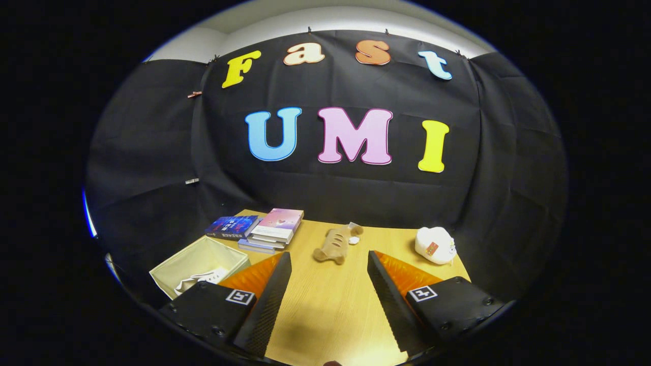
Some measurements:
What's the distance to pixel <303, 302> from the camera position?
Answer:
It's roughly 358 millimetres from the lens.
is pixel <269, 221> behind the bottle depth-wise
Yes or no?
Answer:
The camera can't see the bottle from here.
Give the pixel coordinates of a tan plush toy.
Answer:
<336, 244>
